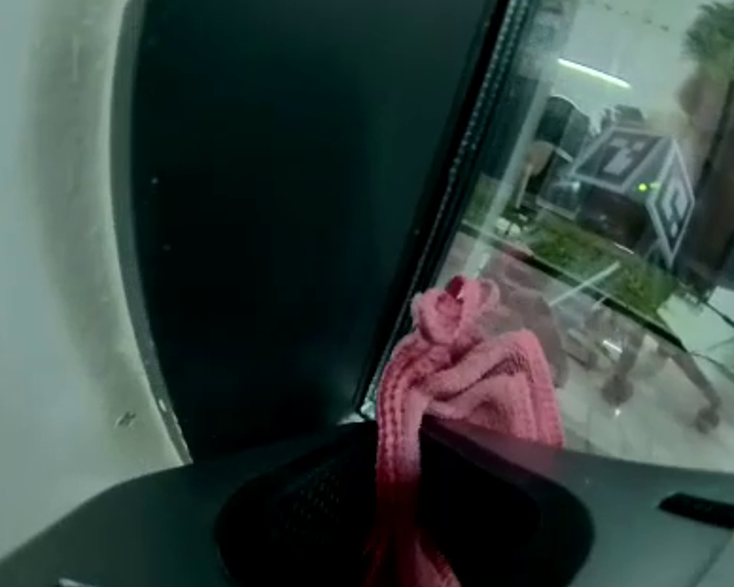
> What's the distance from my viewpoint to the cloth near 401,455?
9.3 cm.
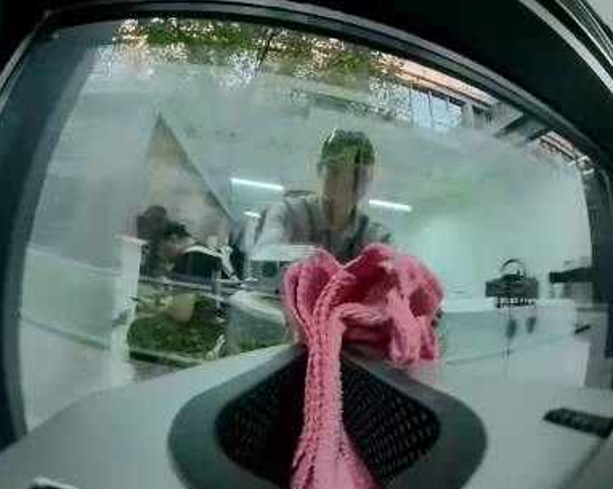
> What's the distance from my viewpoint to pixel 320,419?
8.7 cm.
